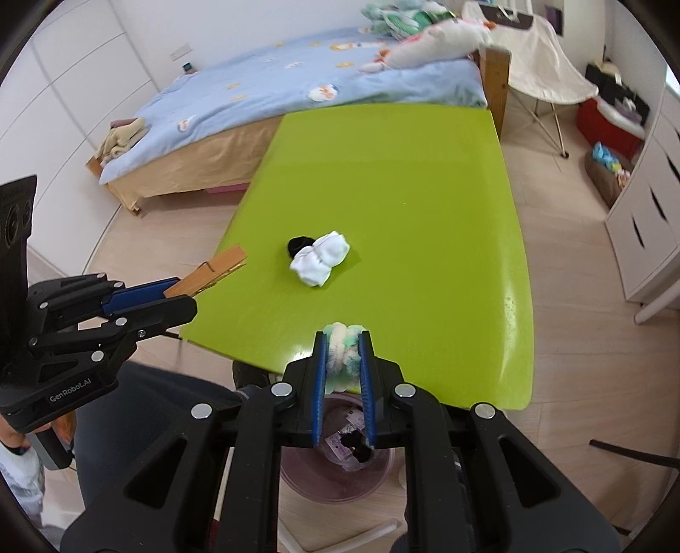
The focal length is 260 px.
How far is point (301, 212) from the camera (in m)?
0.382
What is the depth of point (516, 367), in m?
0.219
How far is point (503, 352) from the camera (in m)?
0.230
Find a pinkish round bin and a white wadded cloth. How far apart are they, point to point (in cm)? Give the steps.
Pinkish round bin: pixel (317, 479), depth ≈ 40.0 cm
White wadded cloth: pixel (313, 263), depth ≈ 29.6 cm
Offset across the image ≈ 41.4 cm
Depth offset = 40.0 − 29.6 = 10.4 cm
Straight-line distance = √(offset across the image² + depth offset²) = √(41.4² + 10.4²) = 42.7 cm
